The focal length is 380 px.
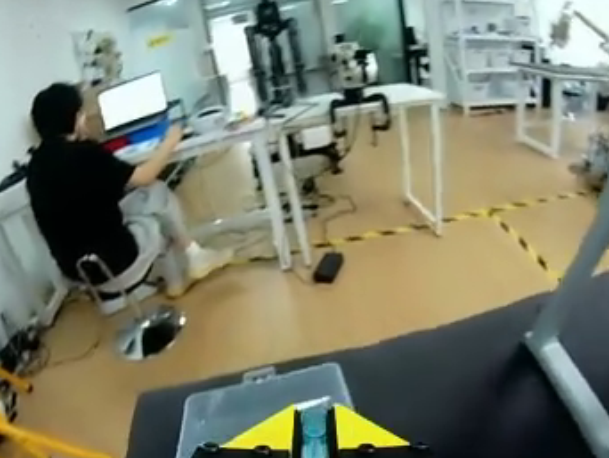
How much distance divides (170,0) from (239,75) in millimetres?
1640

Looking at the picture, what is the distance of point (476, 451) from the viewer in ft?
0.762

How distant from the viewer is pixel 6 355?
1.520 m

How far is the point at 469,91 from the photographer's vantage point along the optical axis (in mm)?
3973

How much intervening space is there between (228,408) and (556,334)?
30.2 cm

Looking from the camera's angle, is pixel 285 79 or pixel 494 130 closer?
pixel 285 79

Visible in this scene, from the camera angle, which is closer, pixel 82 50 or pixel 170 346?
pixel 170 346

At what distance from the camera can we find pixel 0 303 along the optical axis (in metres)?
1.658

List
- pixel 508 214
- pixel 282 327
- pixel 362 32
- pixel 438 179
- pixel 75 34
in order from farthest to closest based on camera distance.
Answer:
pixel 362 32
pixel 75 34
pixel 508 214
pixel 438 179
pixel 282 327

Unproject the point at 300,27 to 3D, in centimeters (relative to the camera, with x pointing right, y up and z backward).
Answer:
(-7.7, 297.2, -501.1)

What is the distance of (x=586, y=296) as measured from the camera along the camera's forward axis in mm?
341

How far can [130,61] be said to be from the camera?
457.5cm

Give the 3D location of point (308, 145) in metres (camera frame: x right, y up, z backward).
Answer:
(0.035, 0.689, -3.063)

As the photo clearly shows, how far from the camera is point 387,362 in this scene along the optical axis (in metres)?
0.334

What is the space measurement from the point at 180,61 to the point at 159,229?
446.8cm

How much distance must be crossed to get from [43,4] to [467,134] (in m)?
4.225

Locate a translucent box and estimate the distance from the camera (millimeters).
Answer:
[241,419], 282 millimeters

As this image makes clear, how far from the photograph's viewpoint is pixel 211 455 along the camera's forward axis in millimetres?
84
